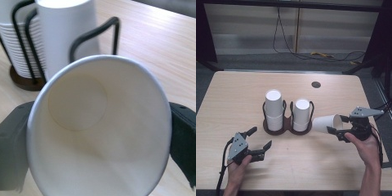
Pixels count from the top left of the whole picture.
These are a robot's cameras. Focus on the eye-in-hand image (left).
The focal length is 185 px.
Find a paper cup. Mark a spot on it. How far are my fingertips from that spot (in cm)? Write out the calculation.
Where the fingertips would meet: at (97, 112), depth: about 11.2 cm
Paper cup: at (99, 131), depth: about 14.4 cm
Forward = object depth - fingertip depth = 14.4 - 11.2 = 3.2 cm
Right of the fingertips: about 0.4 cm
Down from the fingertips: about 1.7 cm
Straight-line distance = sqrt(forward^2 + right^2 + down^2) = sqrt(3.2^2 + 0.4^2 + 1.7^2) = 3.6 cm
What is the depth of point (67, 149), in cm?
11.4
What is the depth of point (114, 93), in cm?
12.9
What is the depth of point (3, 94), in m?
0.301
